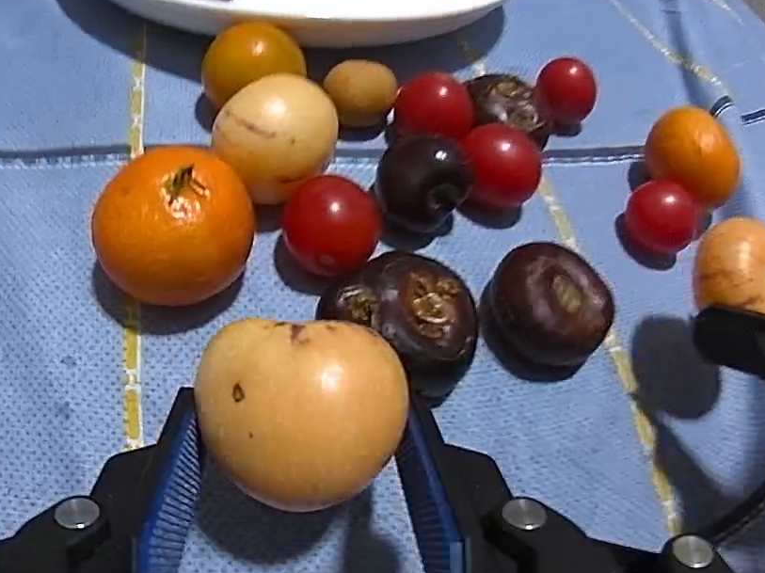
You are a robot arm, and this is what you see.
<question>For a 9 cm opening, is the pale yellow fruit at column 298, row 405 narrow enough? True or false?</question>
<answer>True</answer>
<question>What is the depth value of the pale yellow fruit at column 298, row 405? A rough figure will do.</question>
<answer>9 cm</answer>
